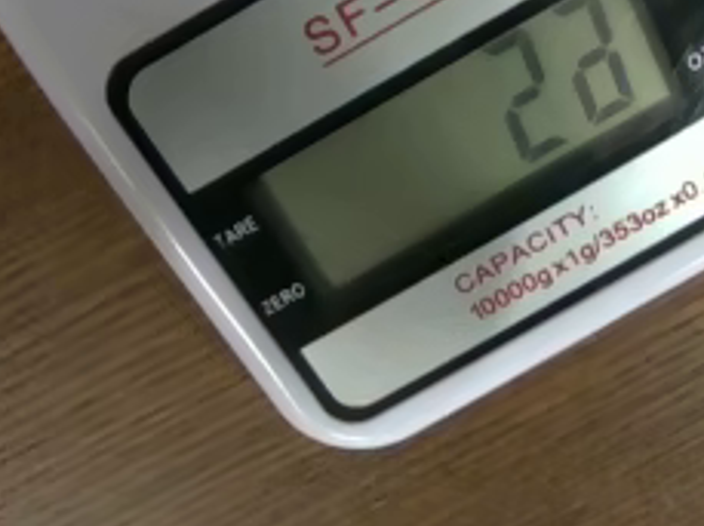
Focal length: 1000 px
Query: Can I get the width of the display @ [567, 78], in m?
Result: 0.017
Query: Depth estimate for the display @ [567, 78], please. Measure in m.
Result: 0.121
